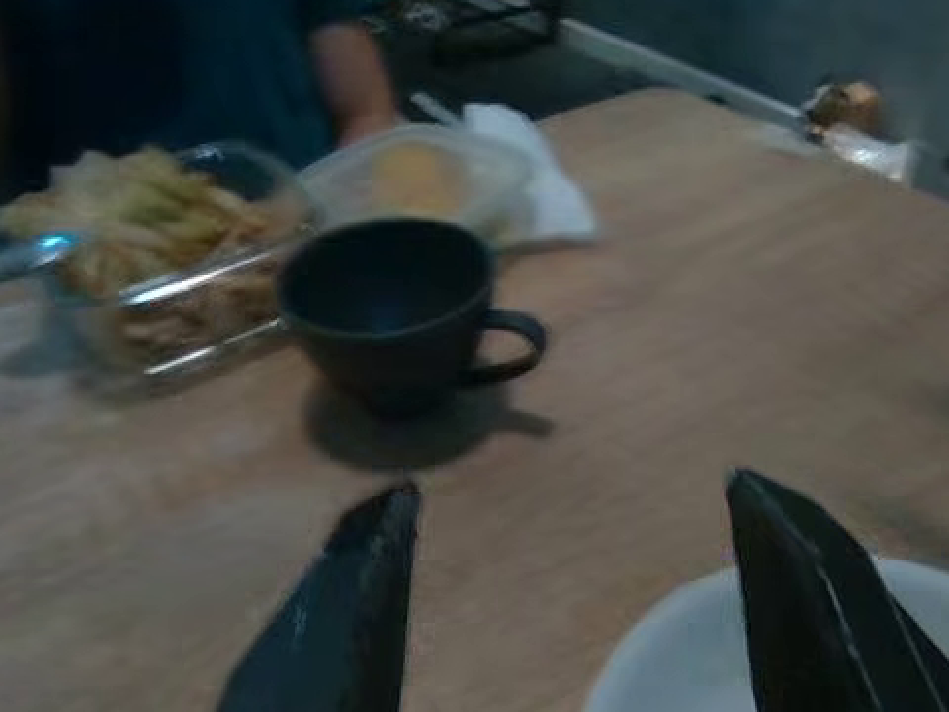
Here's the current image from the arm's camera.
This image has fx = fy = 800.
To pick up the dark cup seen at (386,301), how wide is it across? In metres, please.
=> 0.092 metres.
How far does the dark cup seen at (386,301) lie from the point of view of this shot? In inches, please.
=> 15.6 inches.
